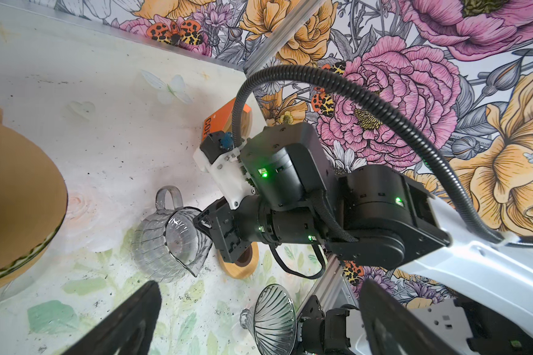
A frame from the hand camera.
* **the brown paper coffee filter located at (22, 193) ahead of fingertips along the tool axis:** 54 mm
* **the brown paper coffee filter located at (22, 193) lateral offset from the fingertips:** Left: 152 mm
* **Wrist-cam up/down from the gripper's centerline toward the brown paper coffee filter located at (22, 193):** Up
